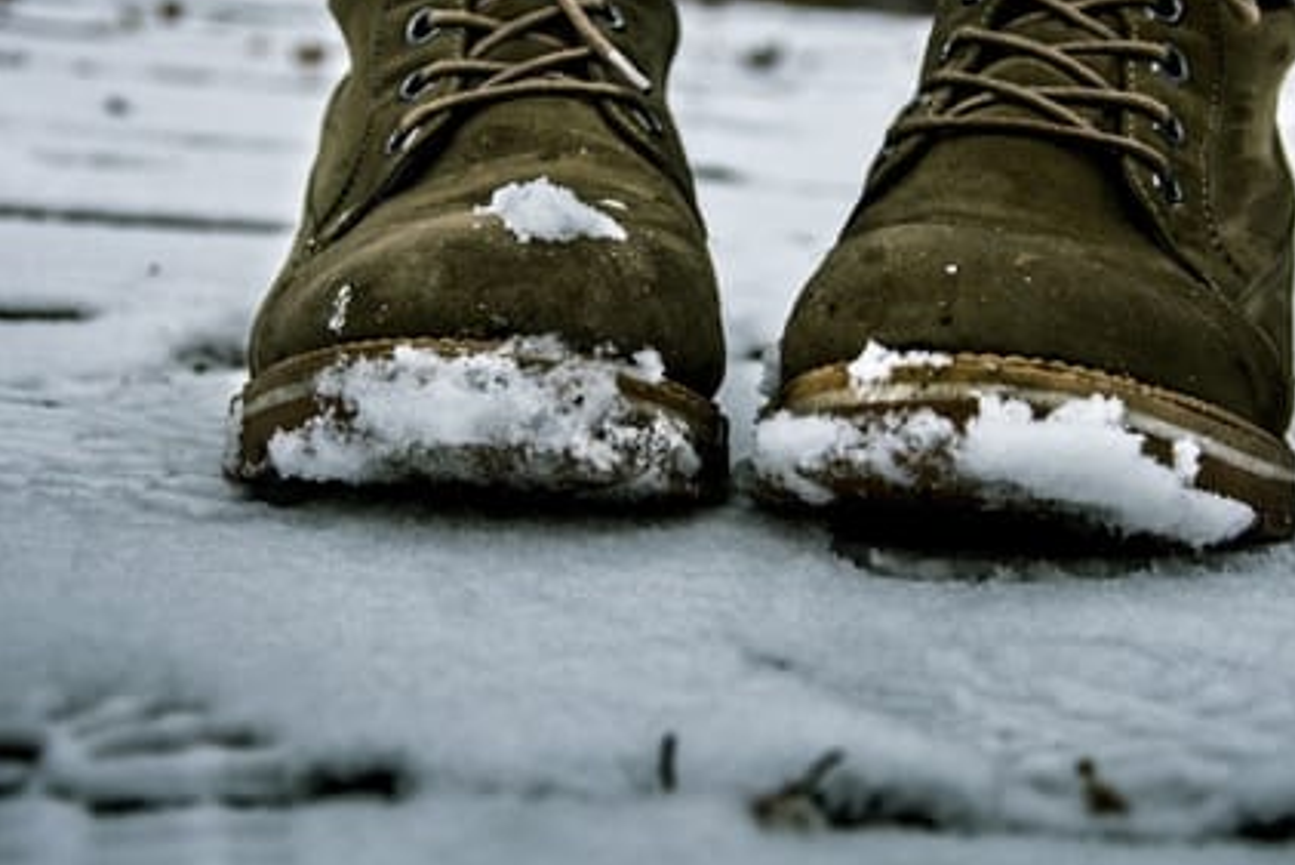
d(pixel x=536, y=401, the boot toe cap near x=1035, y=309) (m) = 0.10
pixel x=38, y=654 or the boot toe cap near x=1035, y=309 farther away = boot toe cap near x=1035, y=309
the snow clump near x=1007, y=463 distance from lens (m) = 0.53
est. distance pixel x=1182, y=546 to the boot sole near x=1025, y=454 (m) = 0.04
